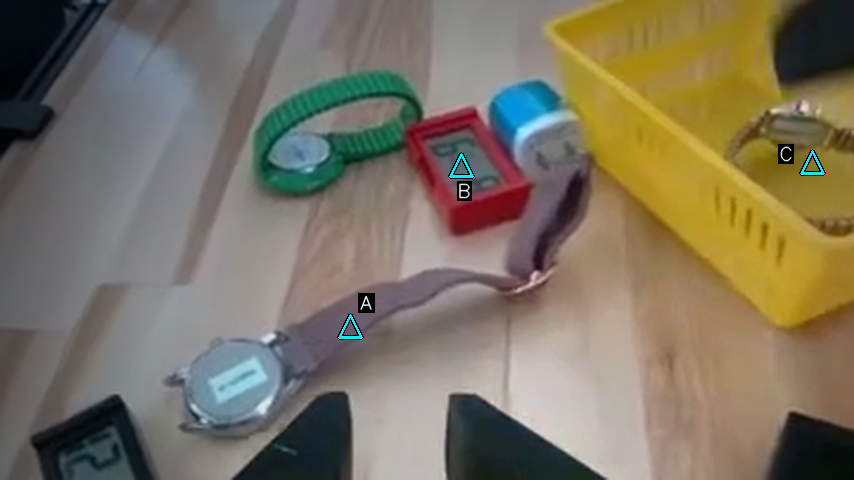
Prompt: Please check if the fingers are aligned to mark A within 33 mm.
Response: No

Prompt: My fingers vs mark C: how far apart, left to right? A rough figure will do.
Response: Right by 184 mm

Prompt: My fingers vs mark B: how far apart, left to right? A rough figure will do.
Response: Right by 47 mm

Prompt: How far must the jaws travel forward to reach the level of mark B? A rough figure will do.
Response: 235 mm

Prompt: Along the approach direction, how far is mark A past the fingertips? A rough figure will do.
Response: 162 mm

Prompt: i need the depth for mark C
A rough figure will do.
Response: 307 mm

